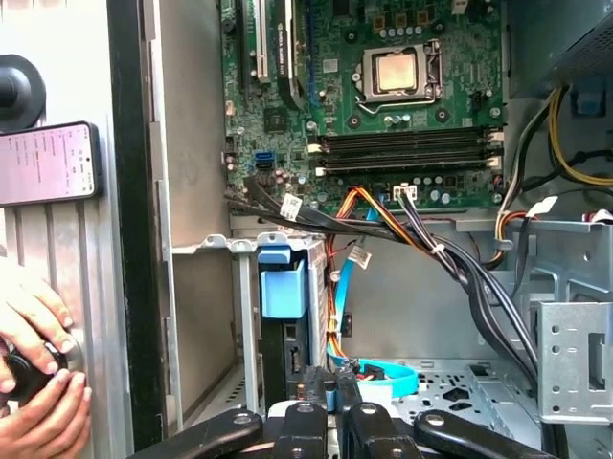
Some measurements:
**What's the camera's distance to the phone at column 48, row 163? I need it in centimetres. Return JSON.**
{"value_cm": 39.1}

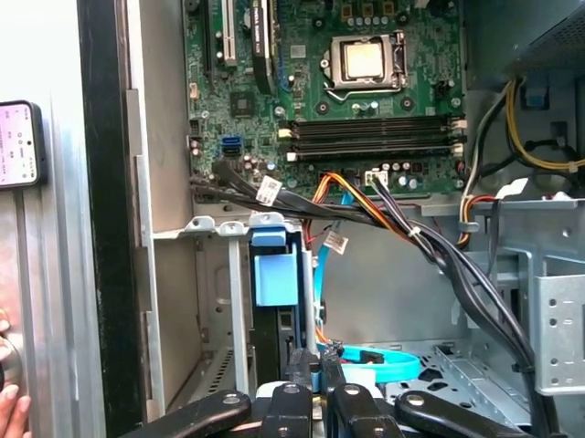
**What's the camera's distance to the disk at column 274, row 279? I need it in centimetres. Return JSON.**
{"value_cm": 18.4}

